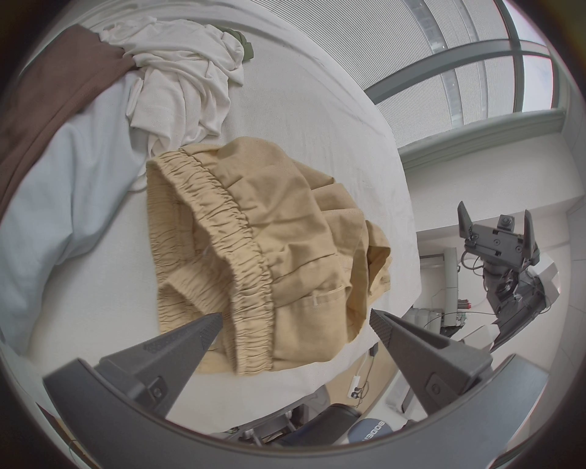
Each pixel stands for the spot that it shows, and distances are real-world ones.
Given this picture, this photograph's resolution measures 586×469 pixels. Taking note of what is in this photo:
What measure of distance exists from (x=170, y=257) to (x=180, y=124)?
126mm

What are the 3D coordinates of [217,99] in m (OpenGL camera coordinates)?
(-0.089, 0.158, -0.139)

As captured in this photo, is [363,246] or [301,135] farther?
[301,135]

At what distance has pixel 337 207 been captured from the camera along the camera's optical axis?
0.201 meters

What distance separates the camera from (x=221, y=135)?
165 millimetres

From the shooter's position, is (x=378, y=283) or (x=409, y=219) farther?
(x=409, y=219)

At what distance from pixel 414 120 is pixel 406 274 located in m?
1.422

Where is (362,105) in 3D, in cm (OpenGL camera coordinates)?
(35.3, 64.9, -61.8)

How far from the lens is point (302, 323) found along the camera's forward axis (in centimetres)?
10.4

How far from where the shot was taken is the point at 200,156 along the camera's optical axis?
10.7 cm

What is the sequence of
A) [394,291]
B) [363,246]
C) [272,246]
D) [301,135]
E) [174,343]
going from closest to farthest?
[174,343] < [272,246] < [363,246] < [301,135] < [394,291]

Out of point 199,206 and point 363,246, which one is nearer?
point 199,206

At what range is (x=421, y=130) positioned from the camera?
1.087 meters

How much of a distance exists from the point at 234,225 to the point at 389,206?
22.74 inches

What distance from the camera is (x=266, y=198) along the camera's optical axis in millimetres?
115

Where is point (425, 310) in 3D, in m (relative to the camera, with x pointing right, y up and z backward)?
(1.856, -1.068, -1.647)

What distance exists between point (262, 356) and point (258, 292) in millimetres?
55

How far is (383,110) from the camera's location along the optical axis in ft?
3.331

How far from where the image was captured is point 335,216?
0.167 m

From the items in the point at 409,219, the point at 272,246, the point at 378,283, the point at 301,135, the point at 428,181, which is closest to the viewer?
the point at 272,246

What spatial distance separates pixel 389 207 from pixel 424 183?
1.568 metres

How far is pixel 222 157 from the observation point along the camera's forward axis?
115mm

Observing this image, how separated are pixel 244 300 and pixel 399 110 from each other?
1697mm
